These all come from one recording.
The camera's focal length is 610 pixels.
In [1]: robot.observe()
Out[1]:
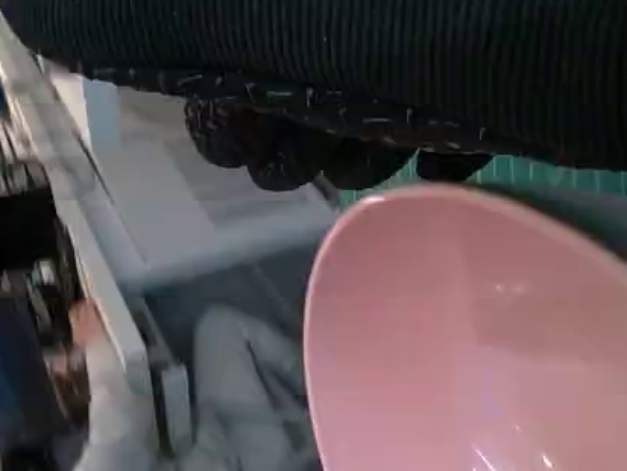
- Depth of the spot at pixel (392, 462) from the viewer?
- About 6.9 inches from the camera.
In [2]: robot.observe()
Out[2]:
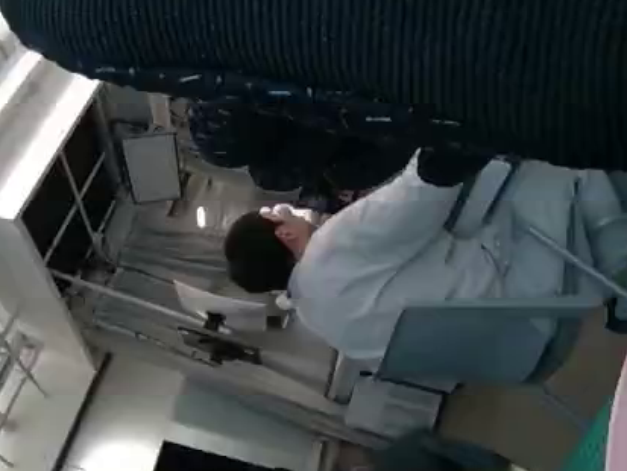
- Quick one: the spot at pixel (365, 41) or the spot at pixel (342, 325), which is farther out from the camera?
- The spot at pixel (342, 325), by depth.
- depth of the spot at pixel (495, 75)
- The camera is 3.1 inches from the spot at pixel (495, 75).
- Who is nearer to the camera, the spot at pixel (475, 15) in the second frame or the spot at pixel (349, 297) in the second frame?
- Should be the spot at pixel (475, 15) in the second frame.
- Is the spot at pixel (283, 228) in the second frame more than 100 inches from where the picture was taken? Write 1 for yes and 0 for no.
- 0
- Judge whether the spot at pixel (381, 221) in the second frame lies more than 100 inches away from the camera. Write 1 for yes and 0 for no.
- 0
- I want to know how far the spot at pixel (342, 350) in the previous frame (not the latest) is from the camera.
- I'd say 6.2 inches.
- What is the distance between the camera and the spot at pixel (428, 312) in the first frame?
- Roughly 5.9 inches.
